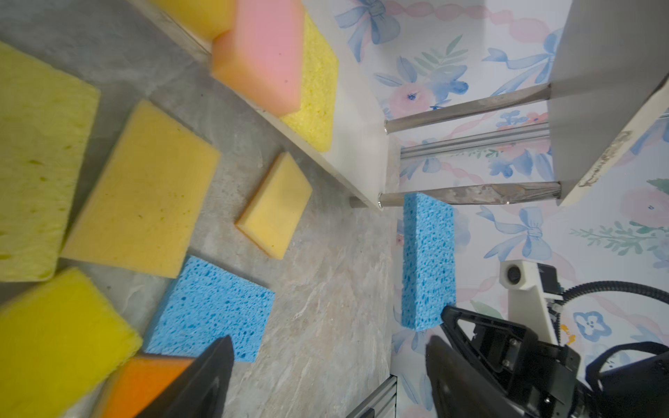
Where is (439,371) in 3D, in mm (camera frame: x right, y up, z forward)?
(40, -52, 83)

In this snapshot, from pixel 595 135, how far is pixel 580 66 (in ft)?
0.293

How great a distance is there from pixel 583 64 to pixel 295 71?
307 mm

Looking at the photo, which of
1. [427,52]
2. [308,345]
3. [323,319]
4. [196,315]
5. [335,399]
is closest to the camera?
[196,315]

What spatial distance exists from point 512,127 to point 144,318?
3.139 ft

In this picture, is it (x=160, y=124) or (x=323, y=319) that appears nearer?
(x=160, y=124)

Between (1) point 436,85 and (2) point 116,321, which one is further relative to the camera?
(1) point 436,85

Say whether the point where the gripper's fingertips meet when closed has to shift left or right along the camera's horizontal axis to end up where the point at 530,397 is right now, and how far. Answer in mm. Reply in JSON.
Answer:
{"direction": "right", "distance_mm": 177}

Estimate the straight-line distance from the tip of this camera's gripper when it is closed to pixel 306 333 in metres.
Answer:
0.305

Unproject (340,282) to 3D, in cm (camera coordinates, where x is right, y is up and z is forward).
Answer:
(2.3, -12.6, 46.3)

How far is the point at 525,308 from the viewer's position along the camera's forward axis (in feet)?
0.860

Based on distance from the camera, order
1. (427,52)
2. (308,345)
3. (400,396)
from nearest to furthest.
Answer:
(308,345)
(427,52)
(400,396)

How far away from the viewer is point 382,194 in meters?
0.475

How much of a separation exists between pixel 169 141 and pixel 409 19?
0.513 meters

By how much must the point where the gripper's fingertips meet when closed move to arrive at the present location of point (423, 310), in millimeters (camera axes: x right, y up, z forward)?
(90, -34, 127)

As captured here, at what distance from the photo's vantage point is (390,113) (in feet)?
2.415

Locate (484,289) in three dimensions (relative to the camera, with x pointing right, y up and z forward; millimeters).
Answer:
(455, -204, 683)

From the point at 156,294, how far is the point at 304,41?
0.270m

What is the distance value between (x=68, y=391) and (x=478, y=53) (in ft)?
2.509

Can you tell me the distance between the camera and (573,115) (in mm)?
278

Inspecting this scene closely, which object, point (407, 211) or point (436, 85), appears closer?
point (407, 211)

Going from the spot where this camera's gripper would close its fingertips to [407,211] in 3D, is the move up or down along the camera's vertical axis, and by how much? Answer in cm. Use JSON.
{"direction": "up", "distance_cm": 5.4}

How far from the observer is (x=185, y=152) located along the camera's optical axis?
0.202 meters

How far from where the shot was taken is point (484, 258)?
2.310 ft

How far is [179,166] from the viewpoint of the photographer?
0.648ft

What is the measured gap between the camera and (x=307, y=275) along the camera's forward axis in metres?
0.373

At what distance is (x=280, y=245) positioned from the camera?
296 mm
